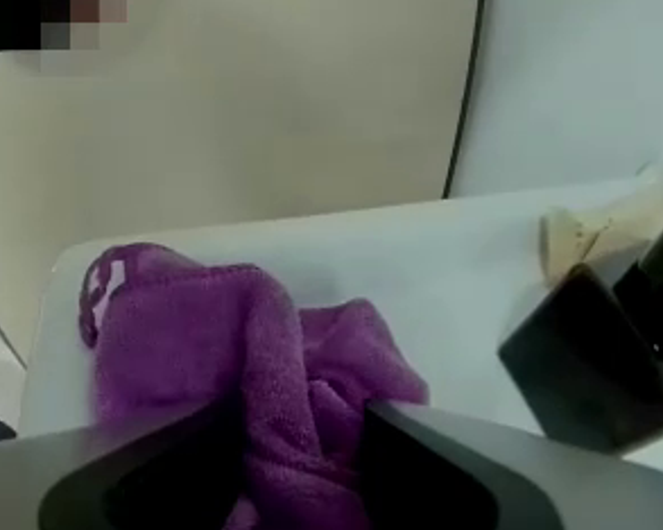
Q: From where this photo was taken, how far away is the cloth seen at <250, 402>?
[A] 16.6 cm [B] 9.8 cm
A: [B]
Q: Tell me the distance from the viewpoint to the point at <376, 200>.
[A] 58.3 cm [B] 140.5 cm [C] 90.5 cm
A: [A]
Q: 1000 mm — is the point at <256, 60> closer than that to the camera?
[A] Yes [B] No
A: [A]
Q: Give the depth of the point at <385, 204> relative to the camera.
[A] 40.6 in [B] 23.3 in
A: [B]
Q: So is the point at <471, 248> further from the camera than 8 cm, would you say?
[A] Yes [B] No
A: [A]
